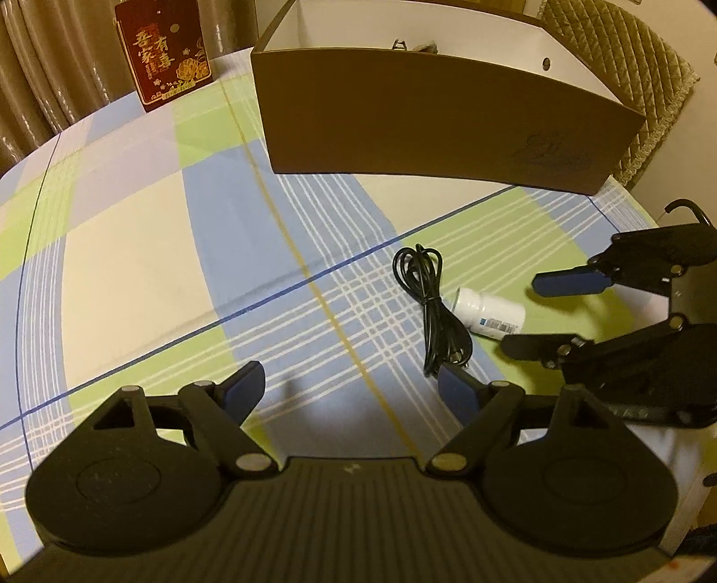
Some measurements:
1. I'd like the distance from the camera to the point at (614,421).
0.066 meters
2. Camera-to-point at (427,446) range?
0.178 meters
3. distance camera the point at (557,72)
0.305 meters
